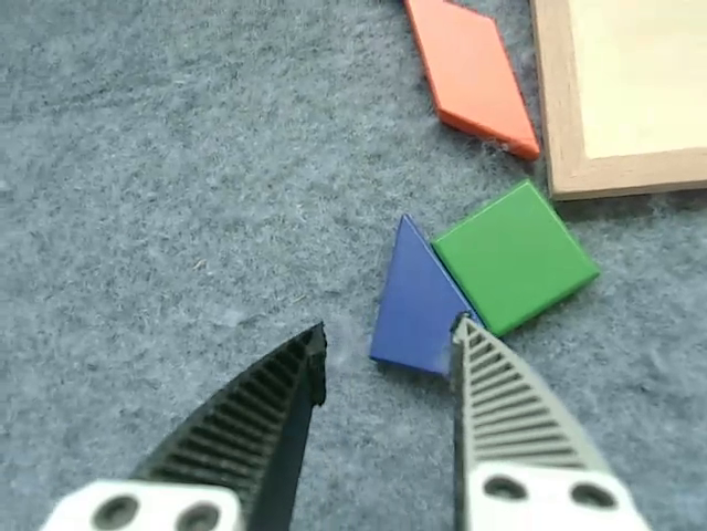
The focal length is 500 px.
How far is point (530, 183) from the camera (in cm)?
14.9
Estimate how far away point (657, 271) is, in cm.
14.4
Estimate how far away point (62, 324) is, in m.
0.19
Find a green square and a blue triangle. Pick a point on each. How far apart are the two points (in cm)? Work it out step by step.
Green square: pixel (514, 259), depth ~ 14.5 cm
Blue triangle: pixel (423, 301), depth ~ 14.9 cm
Gap in the image plane ~ 2.9 cm
Depth gap = 14.9 - 14.5 = 0.4 cm
Distance = sqrt(gap in the image plane**2 + depth gap**2) = sqrt(2.9**2 + 0.4**2) = 2.9 cm
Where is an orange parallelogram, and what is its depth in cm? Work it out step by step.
Pixel: (477, 96)
Edges: (432, 93), (510, 65)
Span in pixels = sqrt((510 - 432)**2 + (93 - 65)**2) = 83 px
True span ~ 2.5 cm
Distance from the camera = focal length * true span / span in pixels = 500 * 2.5 / 83 = 15.1 cm
